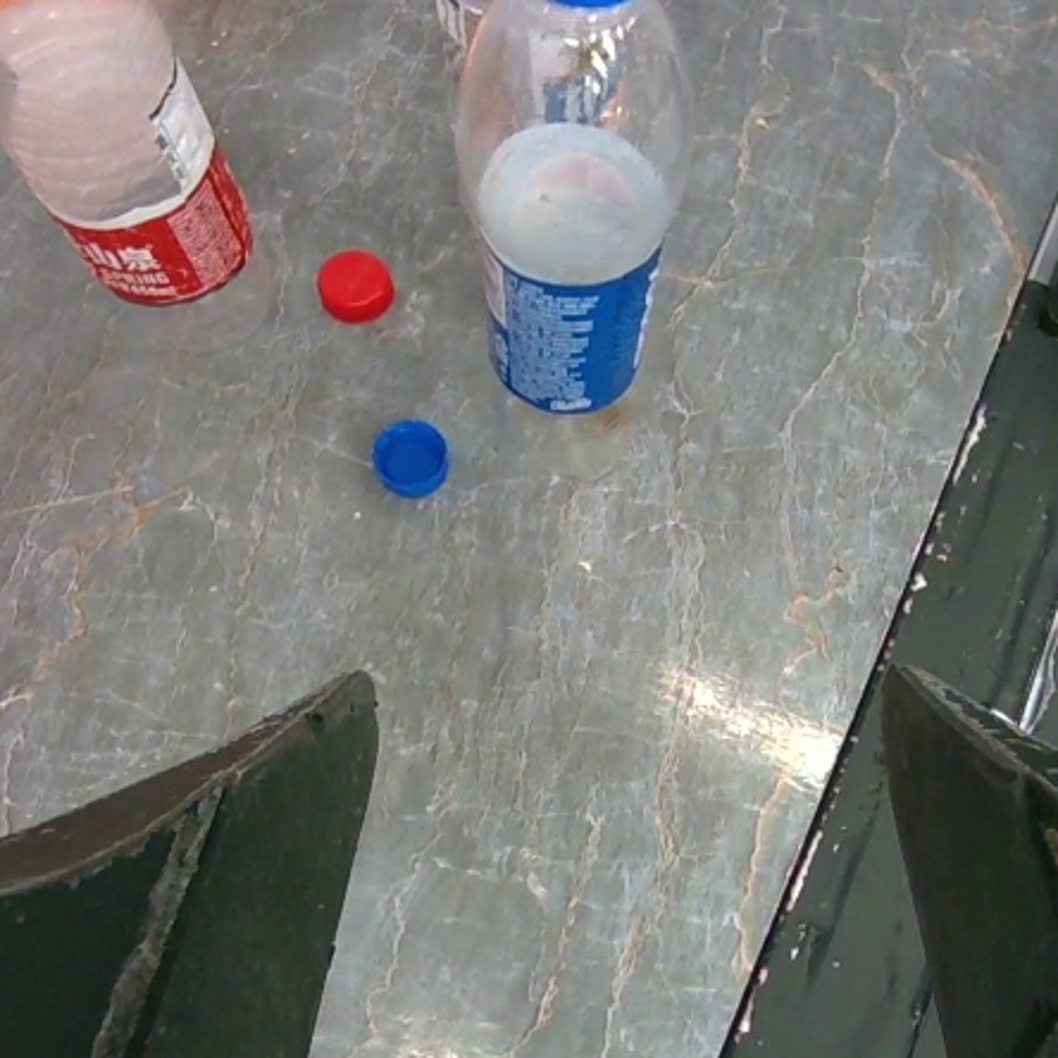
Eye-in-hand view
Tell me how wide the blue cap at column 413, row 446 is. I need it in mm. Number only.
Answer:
30
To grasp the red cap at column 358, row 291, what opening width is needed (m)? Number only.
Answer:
0.033
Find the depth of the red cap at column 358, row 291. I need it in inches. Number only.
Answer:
15.9
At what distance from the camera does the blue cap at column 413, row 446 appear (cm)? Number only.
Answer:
39.0
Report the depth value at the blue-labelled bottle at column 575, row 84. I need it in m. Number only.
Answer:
0.222
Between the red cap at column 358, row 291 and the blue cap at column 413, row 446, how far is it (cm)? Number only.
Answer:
7.6
